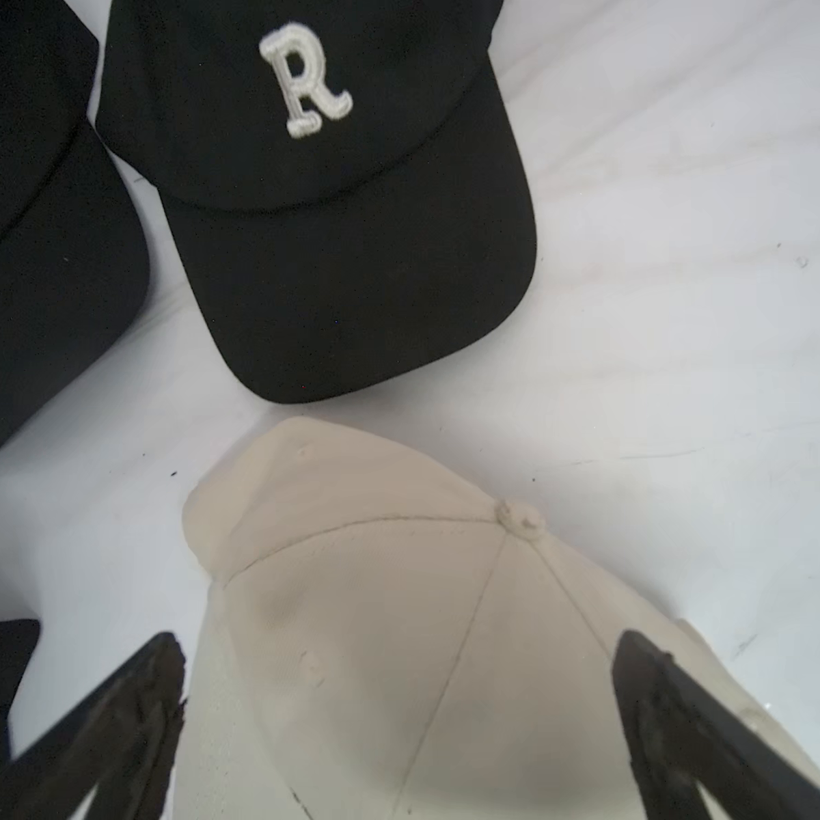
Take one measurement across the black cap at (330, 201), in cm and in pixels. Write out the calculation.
Real size ≈ 17.3 cm
Opposite edges: (162, 201), (529, 201)
Apparent size = 529 − 162 = 367 px
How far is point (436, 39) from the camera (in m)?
0.18
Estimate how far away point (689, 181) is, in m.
0.20
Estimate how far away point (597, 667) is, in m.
0.11
